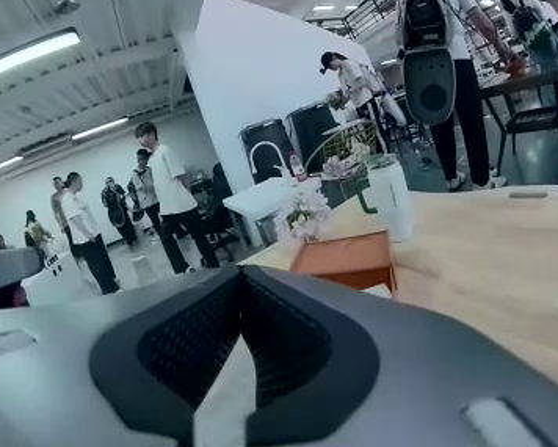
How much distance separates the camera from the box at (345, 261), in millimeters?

566 millimeters

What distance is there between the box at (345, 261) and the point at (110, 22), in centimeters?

286.6 centimeters

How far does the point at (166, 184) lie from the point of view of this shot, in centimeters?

186.4 centimeters

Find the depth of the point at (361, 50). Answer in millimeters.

4133 millimeters

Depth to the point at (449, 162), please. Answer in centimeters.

144.4 centimeters

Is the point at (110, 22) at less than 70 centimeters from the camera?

no

